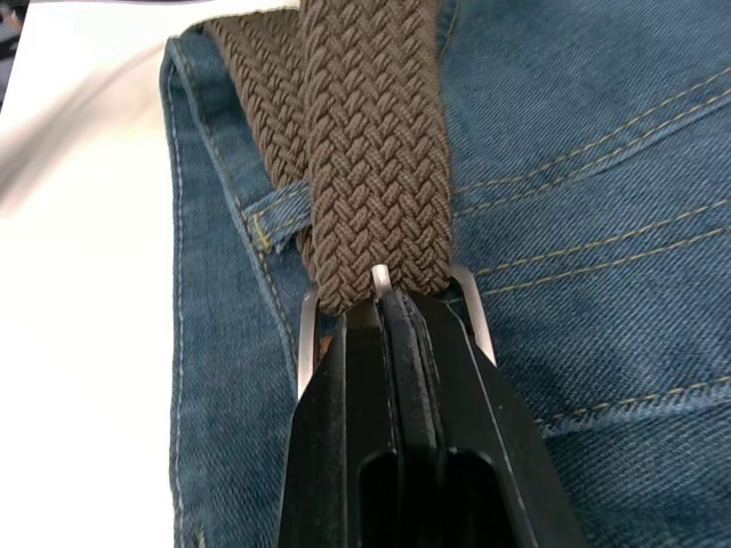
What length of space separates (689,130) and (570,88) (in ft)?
0.12

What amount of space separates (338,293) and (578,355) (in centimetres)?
5.2

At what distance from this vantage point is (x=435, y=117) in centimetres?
10.0

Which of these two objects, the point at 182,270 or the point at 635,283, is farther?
the point at 182,270

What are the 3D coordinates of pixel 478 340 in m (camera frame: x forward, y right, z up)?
(0.094, 0.024, -0.015)

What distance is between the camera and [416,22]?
0.339 feet

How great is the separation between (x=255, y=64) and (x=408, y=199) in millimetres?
65

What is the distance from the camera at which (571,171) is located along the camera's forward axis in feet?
0.40

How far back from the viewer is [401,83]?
0.10m

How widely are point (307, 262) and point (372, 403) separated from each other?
0.180ft

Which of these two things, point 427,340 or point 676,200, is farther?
point 676,200

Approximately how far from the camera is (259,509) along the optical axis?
93 mm

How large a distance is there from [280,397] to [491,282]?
0.06 meters

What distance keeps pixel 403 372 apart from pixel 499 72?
12.8cm

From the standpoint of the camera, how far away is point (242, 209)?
127mm

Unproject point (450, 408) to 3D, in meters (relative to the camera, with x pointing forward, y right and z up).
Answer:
(0.061, 0.012, -0.019)

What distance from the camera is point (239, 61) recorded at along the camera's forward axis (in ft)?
0.42

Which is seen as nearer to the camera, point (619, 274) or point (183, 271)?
point (619, 274)

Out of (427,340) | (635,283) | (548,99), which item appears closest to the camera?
(427,340)

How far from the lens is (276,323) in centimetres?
11.8

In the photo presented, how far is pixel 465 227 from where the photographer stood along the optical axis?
121mm

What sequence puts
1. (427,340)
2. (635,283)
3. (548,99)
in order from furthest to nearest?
(548,99), (635,283), (427,340)

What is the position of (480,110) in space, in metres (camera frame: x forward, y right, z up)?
(0.147, 0.038, 0.052)
